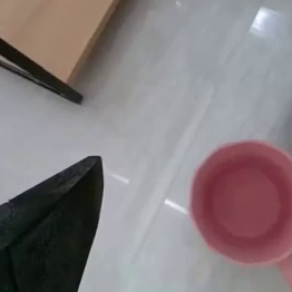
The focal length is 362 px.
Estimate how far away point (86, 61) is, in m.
0.42
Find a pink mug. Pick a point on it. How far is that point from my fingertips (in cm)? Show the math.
Where the fingertips would meet: pixel (212, 174), depth ≈ 11.0 cm
Pink mug: pixel (250, 202), depth ≈ 30.9 cm
Ahead = object depth - fingertip depth = 30.9 - 11.0 = 19.9 cm
Right of the fingertips ≈ 5.1 cm
Down from the fingertips ≈ 5.9 cm
Straight-line distance = √(ahead² + right² + down²) = √(19.9² + 5.1² + 5.9²) = 21.4 cm
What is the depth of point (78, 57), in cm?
36.4
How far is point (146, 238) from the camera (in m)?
0.36
